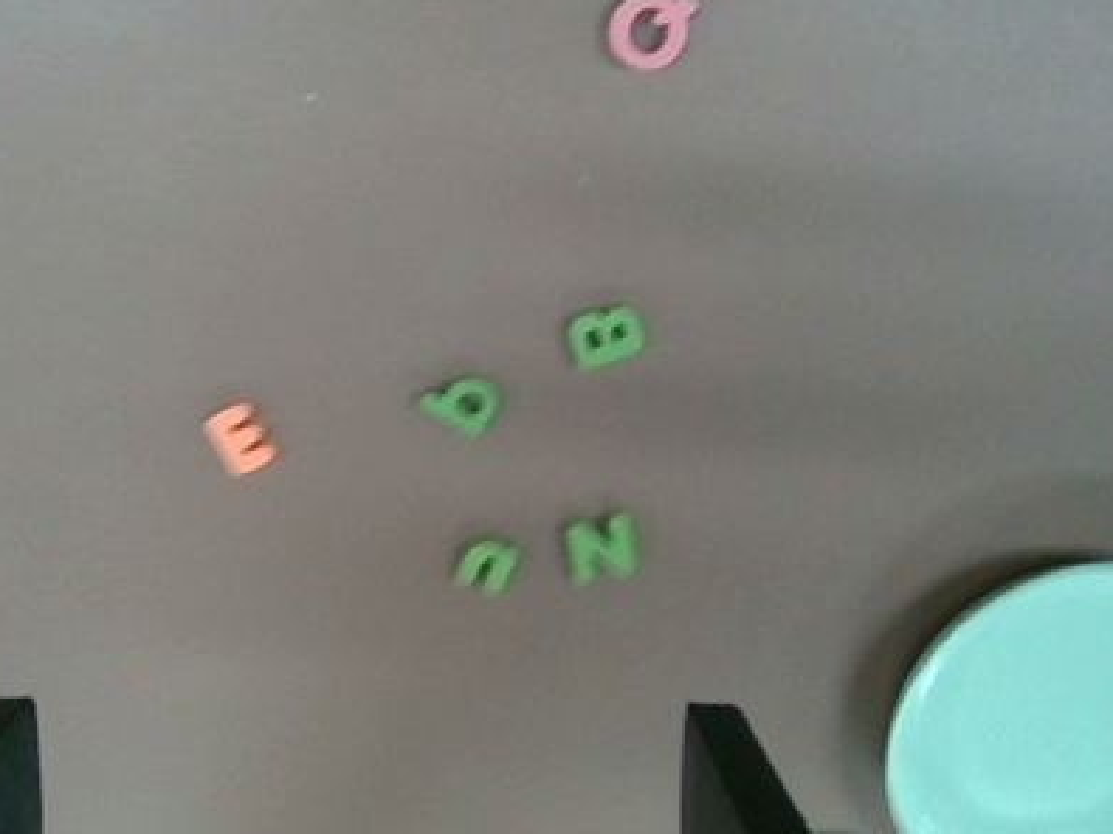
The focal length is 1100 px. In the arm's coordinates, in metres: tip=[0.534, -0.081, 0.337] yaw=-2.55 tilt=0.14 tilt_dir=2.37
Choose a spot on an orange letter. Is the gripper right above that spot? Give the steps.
Orange letter: pixel (240, 438)
Going straight down, the gripper lands at: (384, 313)
Offset right in the image ≈ -0.068 m
Offset up in the image ≈ -0.058 m
Image right, in the arm's axes = (cos(yaw), sin(yaw)) = (cos(-2.55), sin(-2.55)) = (-0.830, -0.558)
Image up, in the arm's axes = (-sin(yaw), cos(yaw)) = (0.558, -0.830)
Move = offset right · image right + offset up · image up = -0.068 · (-0.830, -0.558) + (-0.058) · (0.558, -0.830) = (0.024, 0.086) m
Goal = tip + move = (0.534, -0.081) + (0.024, 0.086) = (0.558, 0.005) m
Length of the move = √(0.024² + 0.086²) = 0.089 m
Lined up (within 0.02 m)? 0.089 ≥ 0.02, so no
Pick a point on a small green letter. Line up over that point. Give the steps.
Small green letter: pixel (604, 336)
Going straight down, the gripper lands at: (384, 313)
Offset right in the image ≈ 0.103 m
Offset up in the image ≈ -0.012 m
Image right, in the arm's axes = (cos(yaw), sin(yaw)) = (cos(-2.55), sin(-2.55)) = (-0.830, -0.558)
Image up, in the arm's axes = (-sin(yaw), cos(yaw)) = (0.558, -0.830)
Move = offset right · image right + offset up · image up = 0.103 · (-0.830, -0.558) + (-0.012) · (0.558, -0.830) = (-0.092, -0.048) m
Goal = tip + move = (0.534, -0.081) + (-0.092, -0.048) = (0.442, -0.129) m
Length of the move = √((-0.092)² + (-0.048)²) = 0.104 m
Already lined up (within 0.02 m)? 0.104 ≥ 0.02, so no
